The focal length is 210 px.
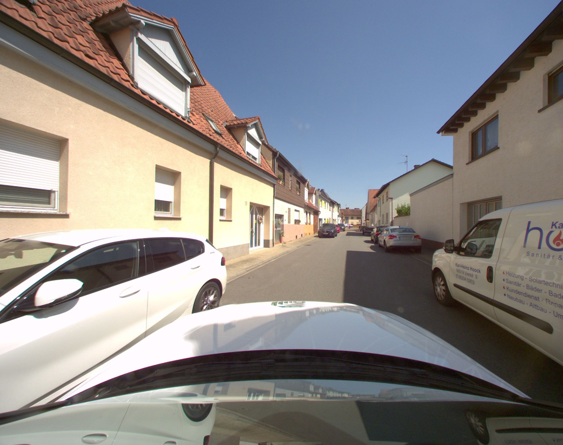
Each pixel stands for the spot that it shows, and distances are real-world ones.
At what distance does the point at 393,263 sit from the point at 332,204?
3958 centimetres

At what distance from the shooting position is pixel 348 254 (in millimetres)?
10521

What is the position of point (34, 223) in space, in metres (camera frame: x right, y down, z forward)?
(-3.91, 0.03, 3.29)

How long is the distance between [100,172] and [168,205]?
84.0 inches

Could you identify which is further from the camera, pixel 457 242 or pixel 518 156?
pixel 518 156

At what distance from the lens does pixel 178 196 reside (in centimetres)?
612

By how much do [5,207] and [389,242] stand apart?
12957 mm

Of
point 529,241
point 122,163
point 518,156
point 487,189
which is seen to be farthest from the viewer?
point 487,189

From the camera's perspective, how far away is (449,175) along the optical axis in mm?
10257

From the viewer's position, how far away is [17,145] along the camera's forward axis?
3.31 meters

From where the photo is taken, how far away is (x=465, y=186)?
888 centimetres

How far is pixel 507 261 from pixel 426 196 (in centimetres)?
1288

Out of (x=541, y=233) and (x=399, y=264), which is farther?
(x=399, y=264)

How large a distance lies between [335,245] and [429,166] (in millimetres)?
17502

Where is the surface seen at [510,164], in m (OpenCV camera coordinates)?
(6.86, -1.69, 6.41)

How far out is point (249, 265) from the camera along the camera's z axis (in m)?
7.80

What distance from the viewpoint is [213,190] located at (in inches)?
286

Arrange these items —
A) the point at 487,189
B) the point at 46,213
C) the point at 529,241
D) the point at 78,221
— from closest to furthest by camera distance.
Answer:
the point at 529,241 < the point at 46,213 < the point at 78,221 < the point at 487,189

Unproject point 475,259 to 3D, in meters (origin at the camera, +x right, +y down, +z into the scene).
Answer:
(2.69, 0.53, 2.99)

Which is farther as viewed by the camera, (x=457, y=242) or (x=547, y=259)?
(x=457, y=242)

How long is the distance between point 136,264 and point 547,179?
8.83 metres

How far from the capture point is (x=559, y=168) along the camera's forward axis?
16.1 ft

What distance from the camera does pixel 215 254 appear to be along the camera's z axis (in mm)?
3702
